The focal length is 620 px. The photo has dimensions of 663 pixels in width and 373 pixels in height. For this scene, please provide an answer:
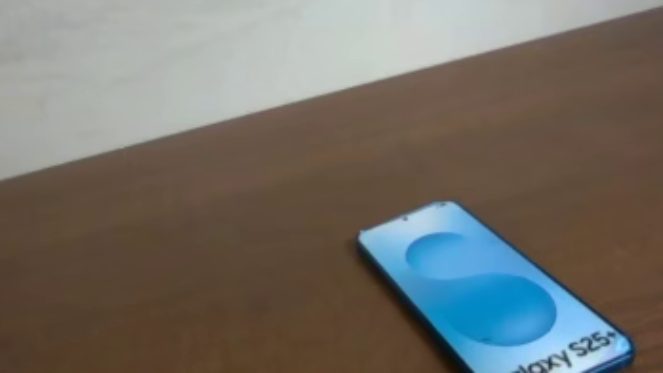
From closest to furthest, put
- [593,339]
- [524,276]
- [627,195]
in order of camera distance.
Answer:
1. [593,339]
2. [524,276]
3. [627,195]

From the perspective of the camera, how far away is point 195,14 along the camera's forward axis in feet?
1.887

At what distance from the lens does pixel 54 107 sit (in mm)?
571

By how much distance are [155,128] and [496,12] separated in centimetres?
37.4

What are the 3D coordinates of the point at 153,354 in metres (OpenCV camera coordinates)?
(-0.105, 0.100, 0.354)

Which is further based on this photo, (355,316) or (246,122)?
(246,122)

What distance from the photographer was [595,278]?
369 millimetres

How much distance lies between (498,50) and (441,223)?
34.2 cm

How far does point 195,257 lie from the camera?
43.3 centimetres

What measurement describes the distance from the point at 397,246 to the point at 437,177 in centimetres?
10.1

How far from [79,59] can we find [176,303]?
293mm

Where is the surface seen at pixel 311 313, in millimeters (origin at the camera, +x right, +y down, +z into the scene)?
(-13, 76, 371)

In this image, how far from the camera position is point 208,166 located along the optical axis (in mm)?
550

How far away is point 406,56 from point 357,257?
0.317 m

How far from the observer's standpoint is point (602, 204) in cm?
42.9

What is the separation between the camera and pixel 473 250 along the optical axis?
388 millimetres

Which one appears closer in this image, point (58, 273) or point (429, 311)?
point (429, 311)

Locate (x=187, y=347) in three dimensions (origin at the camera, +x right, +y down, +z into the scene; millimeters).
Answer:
(-85, 95, 356)

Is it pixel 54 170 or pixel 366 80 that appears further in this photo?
pixel 366 80

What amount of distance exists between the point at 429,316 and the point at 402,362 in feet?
0.102

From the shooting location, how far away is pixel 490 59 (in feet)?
2.206

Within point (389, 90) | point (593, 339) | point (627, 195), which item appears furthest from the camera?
point (389, 90)

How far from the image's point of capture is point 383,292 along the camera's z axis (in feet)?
1.243
